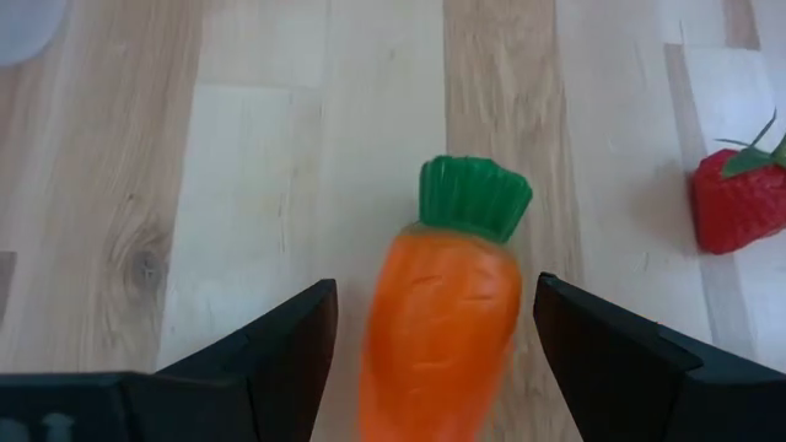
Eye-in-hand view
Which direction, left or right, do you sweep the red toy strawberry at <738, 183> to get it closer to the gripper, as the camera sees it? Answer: left
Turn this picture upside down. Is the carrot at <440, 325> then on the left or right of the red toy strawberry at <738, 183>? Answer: right
